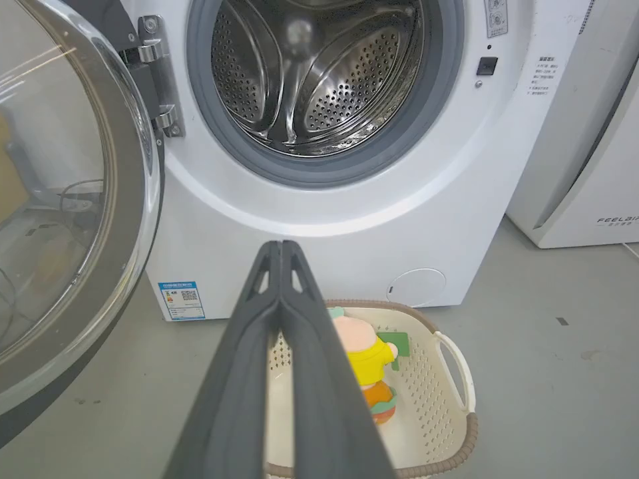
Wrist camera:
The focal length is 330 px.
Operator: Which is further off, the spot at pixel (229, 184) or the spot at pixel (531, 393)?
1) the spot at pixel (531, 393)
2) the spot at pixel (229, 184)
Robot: 1
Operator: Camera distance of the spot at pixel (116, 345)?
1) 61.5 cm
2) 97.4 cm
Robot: 1
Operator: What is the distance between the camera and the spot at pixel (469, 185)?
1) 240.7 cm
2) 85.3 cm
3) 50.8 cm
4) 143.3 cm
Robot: 3
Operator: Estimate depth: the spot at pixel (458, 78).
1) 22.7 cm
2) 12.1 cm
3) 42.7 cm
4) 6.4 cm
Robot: 3
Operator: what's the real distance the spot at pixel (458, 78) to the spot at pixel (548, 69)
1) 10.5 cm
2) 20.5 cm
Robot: 1
